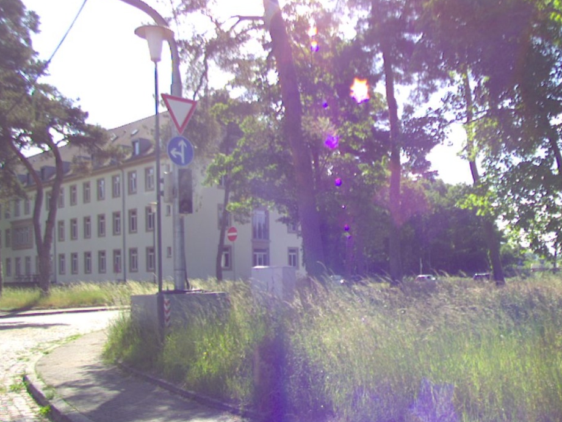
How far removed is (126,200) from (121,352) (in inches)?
1966

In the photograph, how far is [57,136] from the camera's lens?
30683 millimetres

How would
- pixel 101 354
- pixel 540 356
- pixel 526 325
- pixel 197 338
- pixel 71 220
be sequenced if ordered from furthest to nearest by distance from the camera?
pixel 71 220 > pixel 101 354 > pixel 197 338 > pixel 526 325 > pixel 540 356

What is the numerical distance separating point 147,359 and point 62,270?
2488 inches

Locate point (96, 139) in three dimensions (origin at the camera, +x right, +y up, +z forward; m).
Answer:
(-9.00, 3.36, 31.86)

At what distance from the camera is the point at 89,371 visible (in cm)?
961

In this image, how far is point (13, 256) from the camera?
7832 centimetres

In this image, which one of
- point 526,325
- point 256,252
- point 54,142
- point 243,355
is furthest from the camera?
point 256,252

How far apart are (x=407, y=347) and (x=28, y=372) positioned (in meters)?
6.71

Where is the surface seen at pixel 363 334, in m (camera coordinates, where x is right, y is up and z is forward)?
(0.82, -1.19, 5.92)

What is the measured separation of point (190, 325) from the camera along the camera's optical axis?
9800mm

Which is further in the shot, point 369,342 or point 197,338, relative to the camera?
point 197,338

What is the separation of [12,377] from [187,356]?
10.4 ft

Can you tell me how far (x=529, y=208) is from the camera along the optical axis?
20262 millimetres

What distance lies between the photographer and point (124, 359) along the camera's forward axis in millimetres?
9943

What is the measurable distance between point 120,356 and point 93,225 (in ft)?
182

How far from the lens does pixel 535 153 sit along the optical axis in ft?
70.9

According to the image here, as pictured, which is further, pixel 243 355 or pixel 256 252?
pixel 256 252

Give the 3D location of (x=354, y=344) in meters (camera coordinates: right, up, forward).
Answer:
(0.85, -1.48, 6.85)

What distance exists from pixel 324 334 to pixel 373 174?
70.1 ft

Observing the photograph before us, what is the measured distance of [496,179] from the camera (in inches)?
778

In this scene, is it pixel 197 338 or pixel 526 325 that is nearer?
pixel 526 325

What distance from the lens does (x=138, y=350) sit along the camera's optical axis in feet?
31.5
